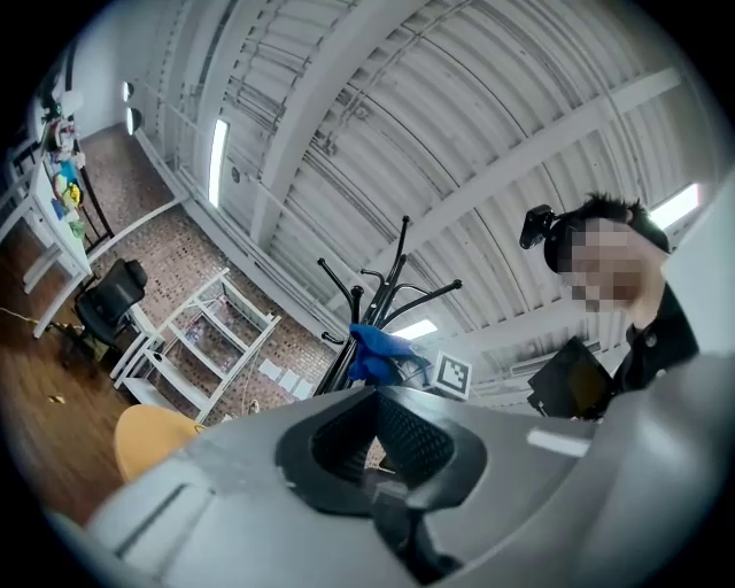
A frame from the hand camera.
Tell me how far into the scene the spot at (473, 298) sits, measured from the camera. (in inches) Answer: 79.2 inches.
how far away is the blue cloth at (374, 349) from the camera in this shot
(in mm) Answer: 280 millimeters.
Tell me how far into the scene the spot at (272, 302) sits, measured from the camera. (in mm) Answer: 2707 millimeters.
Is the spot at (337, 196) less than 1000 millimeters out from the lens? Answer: No.
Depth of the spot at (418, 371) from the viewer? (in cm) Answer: 25.2 centimeters.
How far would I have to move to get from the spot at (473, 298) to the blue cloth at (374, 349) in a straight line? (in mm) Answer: 2126 millimeters.
